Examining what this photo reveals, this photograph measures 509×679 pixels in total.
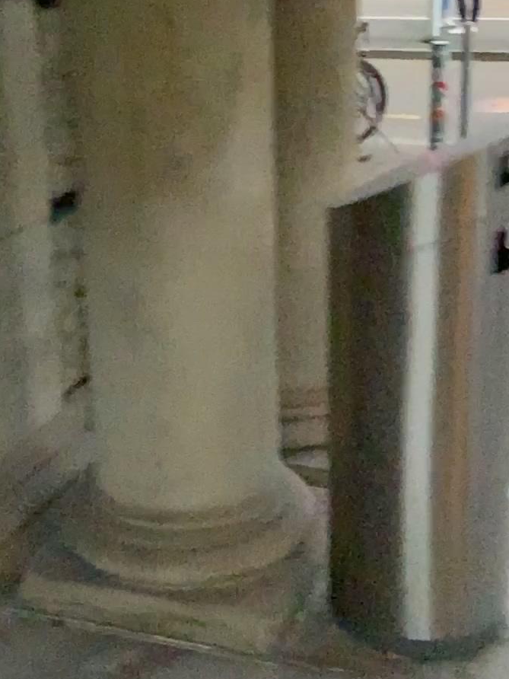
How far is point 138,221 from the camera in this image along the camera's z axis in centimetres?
236

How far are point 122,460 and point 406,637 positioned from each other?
2.26ft

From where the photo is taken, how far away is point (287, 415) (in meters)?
2.59

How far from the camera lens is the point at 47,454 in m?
2.84

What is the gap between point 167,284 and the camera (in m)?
2.38

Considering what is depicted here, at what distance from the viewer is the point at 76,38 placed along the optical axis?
2.33 m

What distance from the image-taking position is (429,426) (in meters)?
2.28

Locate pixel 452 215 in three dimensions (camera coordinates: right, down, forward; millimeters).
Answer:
(355, -223, 2171)

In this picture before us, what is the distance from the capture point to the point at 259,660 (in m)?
2.46

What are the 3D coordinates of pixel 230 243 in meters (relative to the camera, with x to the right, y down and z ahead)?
(-0.05, -0.19, 2.35)

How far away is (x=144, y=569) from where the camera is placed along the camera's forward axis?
2.54 metres

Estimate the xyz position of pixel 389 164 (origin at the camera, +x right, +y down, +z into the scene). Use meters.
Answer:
(0.34, -0.44, 3.04)

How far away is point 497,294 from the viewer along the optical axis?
90.1 inches
